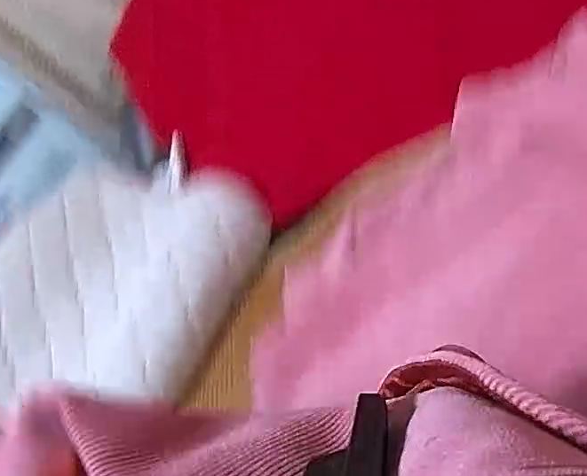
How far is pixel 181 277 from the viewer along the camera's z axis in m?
0.705

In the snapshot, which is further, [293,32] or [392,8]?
[293,32]

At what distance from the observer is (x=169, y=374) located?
2.159ft

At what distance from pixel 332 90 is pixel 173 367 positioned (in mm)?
385

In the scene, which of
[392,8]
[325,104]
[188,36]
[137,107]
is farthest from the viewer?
[137,107]

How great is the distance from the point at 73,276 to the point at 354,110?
600 mm

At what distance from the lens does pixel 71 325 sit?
0.851 metres

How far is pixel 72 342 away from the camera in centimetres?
83.1

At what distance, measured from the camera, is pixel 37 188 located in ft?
4.576

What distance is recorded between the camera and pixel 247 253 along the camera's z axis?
75.0 centimetres

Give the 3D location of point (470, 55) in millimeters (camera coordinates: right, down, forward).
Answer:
(158, -172, 468)

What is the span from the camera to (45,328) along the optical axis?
0.861m

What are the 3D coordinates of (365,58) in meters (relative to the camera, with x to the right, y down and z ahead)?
(0.072, -0.193, 0.562)

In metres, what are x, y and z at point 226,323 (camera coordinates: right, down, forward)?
(-0.084, 0.102, 0.660)

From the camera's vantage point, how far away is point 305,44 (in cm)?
62.2

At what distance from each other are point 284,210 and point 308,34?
0.806 feet

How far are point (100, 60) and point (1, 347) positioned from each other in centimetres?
80.9

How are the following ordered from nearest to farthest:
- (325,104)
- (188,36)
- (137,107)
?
(325,104) < (188,36) < (137,107)

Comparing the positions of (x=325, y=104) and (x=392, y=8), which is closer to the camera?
(x=392, y=8)

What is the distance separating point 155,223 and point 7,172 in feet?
2.769

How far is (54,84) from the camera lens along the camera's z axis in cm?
143.9

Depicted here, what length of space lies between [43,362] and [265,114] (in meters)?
0.536

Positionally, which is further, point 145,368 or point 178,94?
point 178,94
